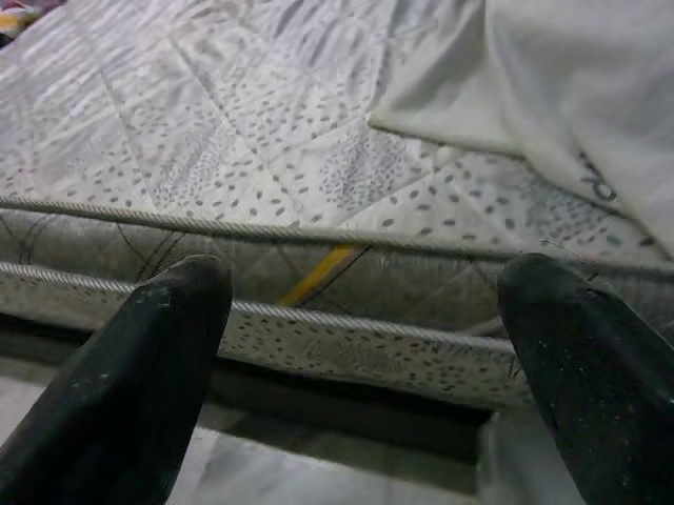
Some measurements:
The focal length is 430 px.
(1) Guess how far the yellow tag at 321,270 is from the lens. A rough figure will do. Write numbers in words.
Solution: three hundred two millimetres
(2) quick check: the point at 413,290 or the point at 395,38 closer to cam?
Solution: the point at 413,290
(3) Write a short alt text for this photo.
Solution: Patterned mattress with a white cloth on top
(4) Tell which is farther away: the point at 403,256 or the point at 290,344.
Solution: the point at 290,344
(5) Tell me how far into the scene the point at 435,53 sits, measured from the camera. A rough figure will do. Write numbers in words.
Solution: three hundred twenty-one millimetres
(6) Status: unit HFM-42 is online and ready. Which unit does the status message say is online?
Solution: The status message says unit HFM-42 is online.
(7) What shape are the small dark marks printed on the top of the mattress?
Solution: They are small ovals.
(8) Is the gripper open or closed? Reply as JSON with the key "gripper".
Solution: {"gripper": "open"}
